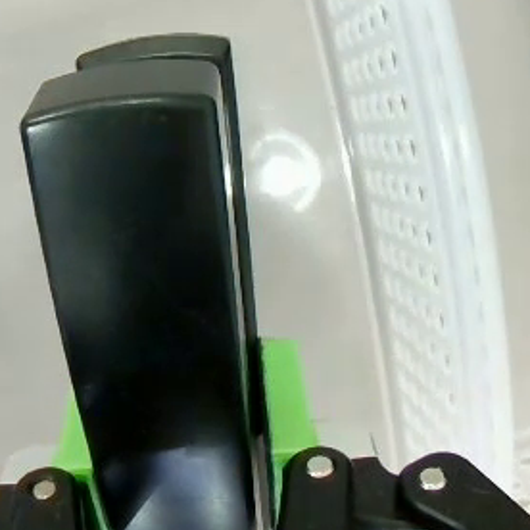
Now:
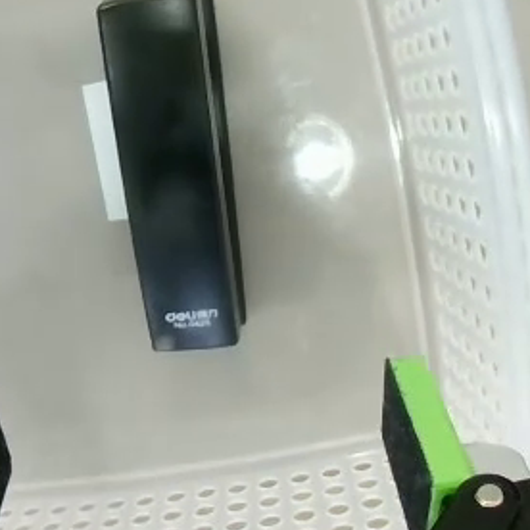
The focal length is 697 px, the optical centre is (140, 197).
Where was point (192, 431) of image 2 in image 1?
hidden
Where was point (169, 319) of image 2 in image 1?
hidden
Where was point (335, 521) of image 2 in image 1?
out of view
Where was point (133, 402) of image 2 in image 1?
hidden
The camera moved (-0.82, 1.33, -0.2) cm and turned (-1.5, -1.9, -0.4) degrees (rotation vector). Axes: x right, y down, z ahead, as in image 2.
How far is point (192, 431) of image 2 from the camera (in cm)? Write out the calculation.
Match in image 1: hidden, so can't triangulate
Depth by eye ≈ 25.7 cm
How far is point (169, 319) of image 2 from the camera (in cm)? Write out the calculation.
Match in image 1: hidden, so can't triangulate
Depth by eye ≈ 21.3 cm
